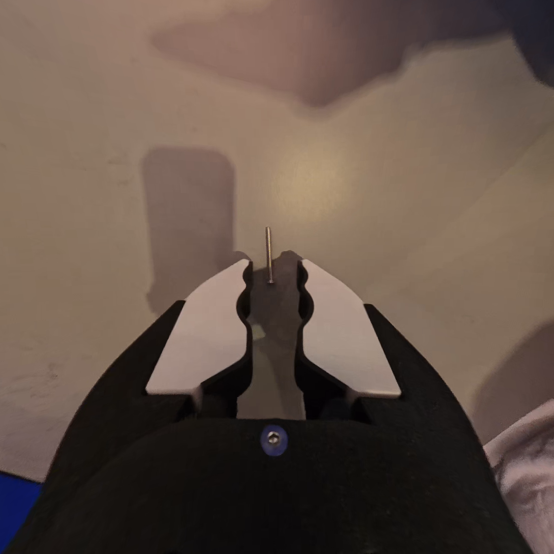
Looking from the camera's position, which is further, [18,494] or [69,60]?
[18,494]

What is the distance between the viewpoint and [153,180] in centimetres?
12.9

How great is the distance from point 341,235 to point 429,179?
61mm

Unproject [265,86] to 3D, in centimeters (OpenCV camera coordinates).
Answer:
(-0.6, -9.7, 11.8)

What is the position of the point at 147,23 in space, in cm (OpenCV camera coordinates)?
(-5.9, -11.6, 10.6)

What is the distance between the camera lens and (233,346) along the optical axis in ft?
0.246

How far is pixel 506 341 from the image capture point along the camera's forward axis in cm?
19.0

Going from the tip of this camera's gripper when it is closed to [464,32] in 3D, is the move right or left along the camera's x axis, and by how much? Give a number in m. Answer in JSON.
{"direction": "right", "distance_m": 0.095}

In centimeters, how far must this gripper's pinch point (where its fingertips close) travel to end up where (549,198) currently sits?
18.3

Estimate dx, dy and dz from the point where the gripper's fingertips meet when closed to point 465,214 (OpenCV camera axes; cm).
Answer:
(12.3, -3.3, 0.6)

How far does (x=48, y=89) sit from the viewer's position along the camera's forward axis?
0.111 metres

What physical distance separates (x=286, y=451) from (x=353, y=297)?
0.065 m

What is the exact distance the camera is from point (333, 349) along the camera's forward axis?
7.5 cm

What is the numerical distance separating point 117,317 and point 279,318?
109mm

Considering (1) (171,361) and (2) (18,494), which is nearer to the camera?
(1) (171,361)

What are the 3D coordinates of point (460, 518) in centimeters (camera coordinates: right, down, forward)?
(3.2, 4.2, 4.0)

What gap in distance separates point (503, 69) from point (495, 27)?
1.9 cm

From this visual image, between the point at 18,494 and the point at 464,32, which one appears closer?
the point at 464,32

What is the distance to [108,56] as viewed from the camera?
0.109m

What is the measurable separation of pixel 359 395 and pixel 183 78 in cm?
15.5

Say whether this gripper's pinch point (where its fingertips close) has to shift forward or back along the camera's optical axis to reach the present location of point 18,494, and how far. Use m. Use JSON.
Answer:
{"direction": "forward", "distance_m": 0.045}

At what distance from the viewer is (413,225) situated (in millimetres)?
150

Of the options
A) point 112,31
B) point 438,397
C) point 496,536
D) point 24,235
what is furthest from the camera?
point 24,235

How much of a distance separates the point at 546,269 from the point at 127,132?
287mm

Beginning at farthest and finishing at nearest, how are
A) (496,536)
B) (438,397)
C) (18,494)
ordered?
(18,494), (438,397), (496,536)

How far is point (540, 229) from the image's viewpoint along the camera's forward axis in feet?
0.517

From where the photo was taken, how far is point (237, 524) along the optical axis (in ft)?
0.127
